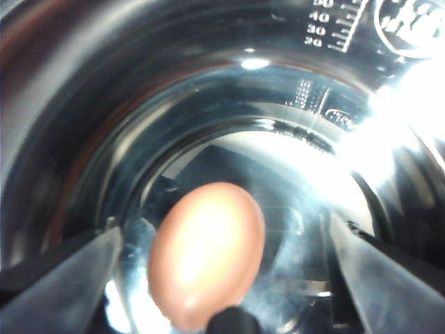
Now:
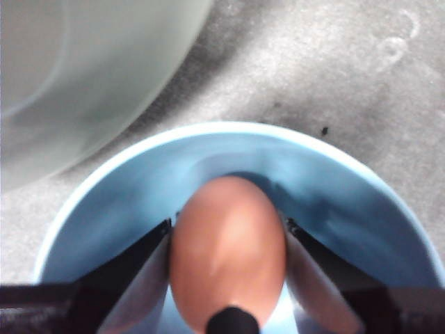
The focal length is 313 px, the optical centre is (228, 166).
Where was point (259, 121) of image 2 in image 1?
out of view
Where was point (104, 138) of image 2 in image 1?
out of view
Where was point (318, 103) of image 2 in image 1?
out of view
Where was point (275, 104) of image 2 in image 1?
out of view
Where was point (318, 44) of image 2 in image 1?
out of view
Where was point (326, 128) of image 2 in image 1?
out of view
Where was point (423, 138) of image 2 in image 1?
out of view
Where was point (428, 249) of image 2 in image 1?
out of view
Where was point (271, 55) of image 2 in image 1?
out of view
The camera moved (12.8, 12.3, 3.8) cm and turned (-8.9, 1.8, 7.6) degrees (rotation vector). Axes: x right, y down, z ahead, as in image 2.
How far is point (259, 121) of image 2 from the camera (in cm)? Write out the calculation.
In image 1: out of view, so can't triangulate
Depth ≈ 14.3 cm
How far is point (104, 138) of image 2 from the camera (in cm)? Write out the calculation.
In image 1: out of view, so can't triangulate
Depth ≈ 10.7 cm
